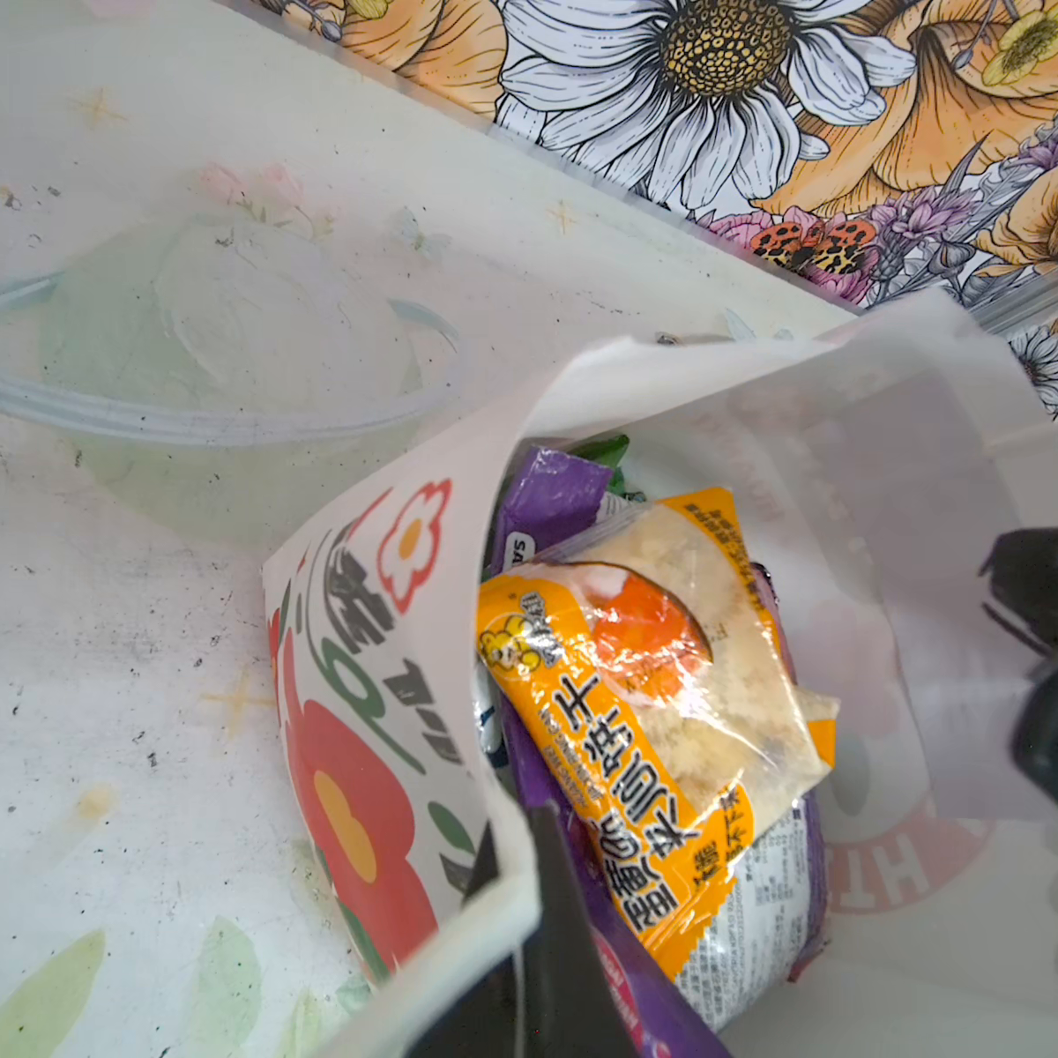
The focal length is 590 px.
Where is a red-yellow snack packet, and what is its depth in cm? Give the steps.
Pixel: (629, 637)
Opposite edges: (584, 533), (745, 848)
Apparent span = sqrt((745 - 584)**2 + (848 - 533)**2) = 354 px
Actual span ~ 7.8 cm
Distance from the camera = focal length * actual span / apparent span = 590 * 7.8 / 354 = 13.0 cm
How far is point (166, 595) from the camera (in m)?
0.285
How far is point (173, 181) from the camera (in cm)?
35.2
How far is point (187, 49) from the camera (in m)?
0.384
